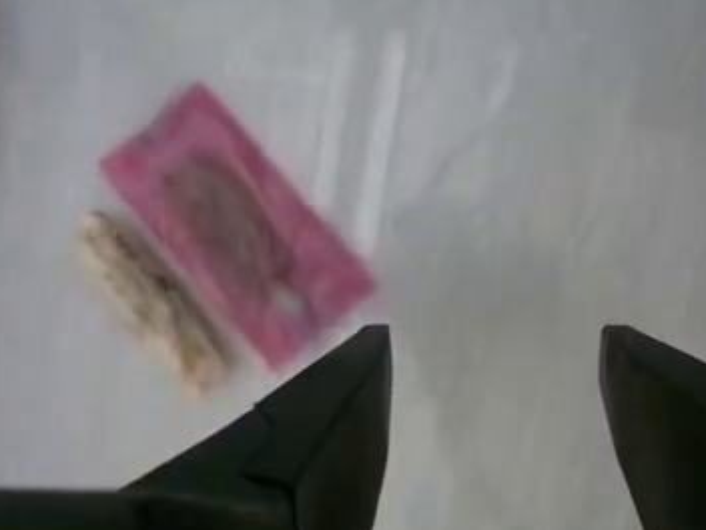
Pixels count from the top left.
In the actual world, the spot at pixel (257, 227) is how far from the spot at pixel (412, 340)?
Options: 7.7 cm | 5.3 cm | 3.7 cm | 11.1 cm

7.7 cm

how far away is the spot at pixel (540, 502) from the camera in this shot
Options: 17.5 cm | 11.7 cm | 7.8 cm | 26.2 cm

26.2 cm

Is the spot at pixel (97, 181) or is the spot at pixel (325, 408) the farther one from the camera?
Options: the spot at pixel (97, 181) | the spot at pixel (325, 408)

the spot at pixel (97, 181)

